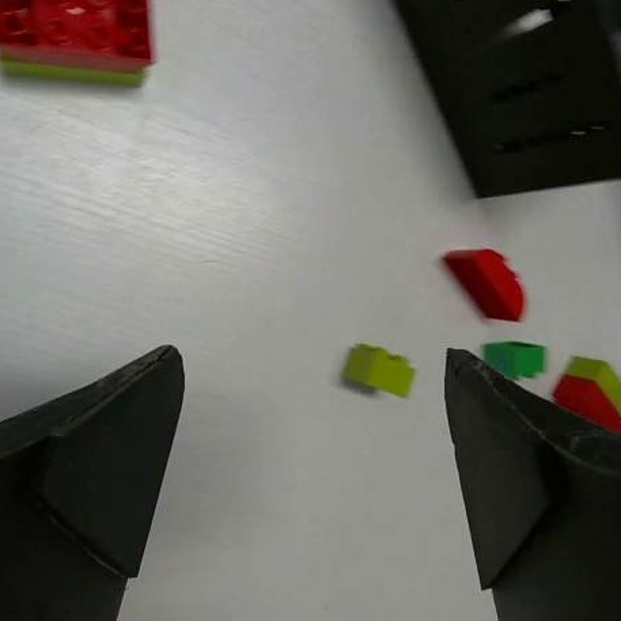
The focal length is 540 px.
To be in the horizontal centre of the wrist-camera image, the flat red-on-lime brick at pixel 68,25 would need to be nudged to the right.
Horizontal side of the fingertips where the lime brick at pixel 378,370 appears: right
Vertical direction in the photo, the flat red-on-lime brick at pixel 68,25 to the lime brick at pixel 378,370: down.
